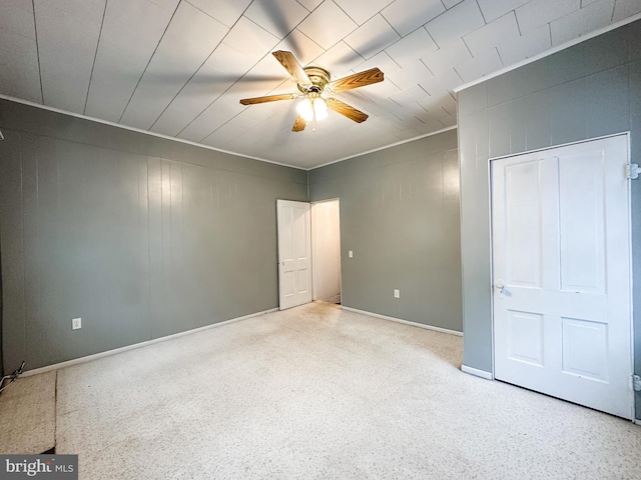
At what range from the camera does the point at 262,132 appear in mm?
3461

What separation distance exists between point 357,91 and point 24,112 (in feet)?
10.9

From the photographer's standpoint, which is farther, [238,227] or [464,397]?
[238,227]

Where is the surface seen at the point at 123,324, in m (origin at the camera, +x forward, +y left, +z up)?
(3.22, 2.40, -1.03)

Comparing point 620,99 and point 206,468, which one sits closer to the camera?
point 206,468

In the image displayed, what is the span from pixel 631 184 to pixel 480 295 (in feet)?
4.22

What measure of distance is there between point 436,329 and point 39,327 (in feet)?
15.2

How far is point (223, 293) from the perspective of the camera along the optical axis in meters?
4.15

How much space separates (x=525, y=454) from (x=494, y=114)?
2554mm

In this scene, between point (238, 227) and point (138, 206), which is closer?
point (138, 206)

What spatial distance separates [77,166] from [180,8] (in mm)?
2389

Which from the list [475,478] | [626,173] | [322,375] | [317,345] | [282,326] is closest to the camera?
[475,478]

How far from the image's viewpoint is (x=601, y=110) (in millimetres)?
1902

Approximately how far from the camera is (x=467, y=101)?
8.19ft

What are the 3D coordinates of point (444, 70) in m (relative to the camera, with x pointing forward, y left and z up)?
(2.26, -1.06, 1.45)

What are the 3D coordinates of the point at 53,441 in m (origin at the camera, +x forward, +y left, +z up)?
(1.77, 1.79, -1.35)

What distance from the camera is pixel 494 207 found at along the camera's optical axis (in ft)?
7.82

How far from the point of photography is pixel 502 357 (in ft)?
7.78

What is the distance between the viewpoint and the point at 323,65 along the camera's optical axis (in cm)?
212

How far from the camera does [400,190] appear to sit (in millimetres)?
4051

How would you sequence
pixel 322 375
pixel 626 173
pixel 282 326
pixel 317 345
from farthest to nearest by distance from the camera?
pixel 282 326 > pixel 317 345 > pixel 322 375 > pixel 626 173

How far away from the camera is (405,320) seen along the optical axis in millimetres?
4039

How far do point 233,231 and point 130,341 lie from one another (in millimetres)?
1975
